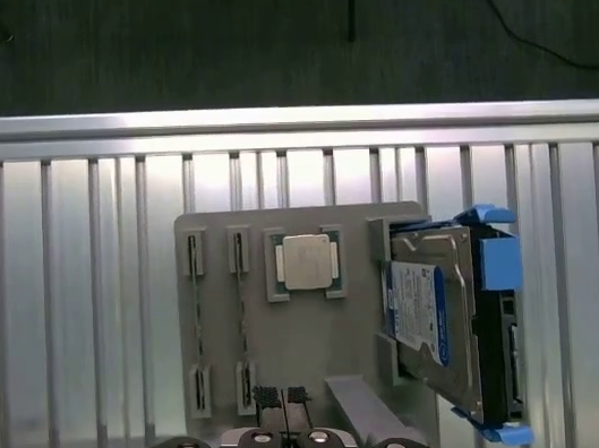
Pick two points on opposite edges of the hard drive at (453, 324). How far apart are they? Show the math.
Real size ≈ 10.4 cm
Opposite edges: (452, 221), (455, 405)
Size in the image = √((455 - 452)² + (405 - 221)²) = 184 px
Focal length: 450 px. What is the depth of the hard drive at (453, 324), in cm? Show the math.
Depth = focal length · real size / size in the image = 450 · 10.4 / 184 = 25.4 cm
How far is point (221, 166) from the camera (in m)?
0.38
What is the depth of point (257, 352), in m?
0.36
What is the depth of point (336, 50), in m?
1.26
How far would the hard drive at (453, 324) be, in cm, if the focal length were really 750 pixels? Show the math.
Depth = focal length · real size / size in the image = 750 · 10.4 / 184 = 42.4 cm
